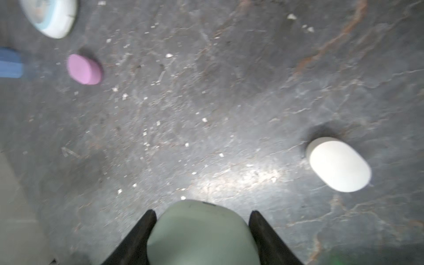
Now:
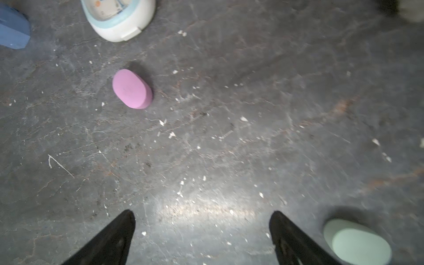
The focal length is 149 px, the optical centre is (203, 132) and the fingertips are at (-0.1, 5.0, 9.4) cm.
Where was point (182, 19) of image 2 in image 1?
out of view
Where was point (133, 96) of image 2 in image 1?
[83, 74]
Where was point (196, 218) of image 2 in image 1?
[164, 160]
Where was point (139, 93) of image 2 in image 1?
[85, 69]
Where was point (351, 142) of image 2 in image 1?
[267, 30]
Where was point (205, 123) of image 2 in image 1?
[143, 74]
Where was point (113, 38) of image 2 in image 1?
[57, 33]
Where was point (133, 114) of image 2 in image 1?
[95, 91]
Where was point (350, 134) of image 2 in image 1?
[263, 22]
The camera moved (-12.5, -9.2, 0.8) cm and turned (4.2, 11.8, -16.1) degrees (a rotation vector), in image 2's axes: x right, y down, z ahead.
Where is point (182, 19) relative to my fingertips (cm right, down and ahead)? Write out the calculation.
Match in image 1: out of view, so can't triangulate
Estimated depth ≈ 21.9 cm
Right of the camera ≈ -3.0 cm
Down from the camera ≈ -15.7 cm
Offset = (right, down, depth) - fingertips = (-3.0, -15.7, 21.9) - (-0.1, 5.0, 9.4) = (-2.9, -20.7, 12.5) cm
Would closing now pinch that exact spot? no
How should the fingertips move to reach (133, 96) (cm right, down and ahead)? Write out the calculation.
Match in image 1: (83, 74)
Lens distortion: small
With the camera's turn undone = (83, 74) rotated by (-4.2, -11.8, 16.1) degrees = (53, 36)
Disparity in x = 53 - 133 = -80 px
Pixels from centre = 53 - 203 = -150 px
Depth = (focal length × move right - pixels from centre × move ahead) / disparity = (149 × (-12.5) - (-150) × 0.8) / (-80) = (-1862.5 - (-120)) / (-80) = -1742.5 / (-80) = 21.8 cm
Right of the camera ≈ -10.3 cm
Down from the camera ≈ -5.0 cm
Offset = (right, down, depth) - fingertips = (-10.3, -5.0, 21.8) - (-0.1, 5.0, 9.4) = (-10.2, -10.0, 12.4) cm
Would closing now pinch that exact spot? no
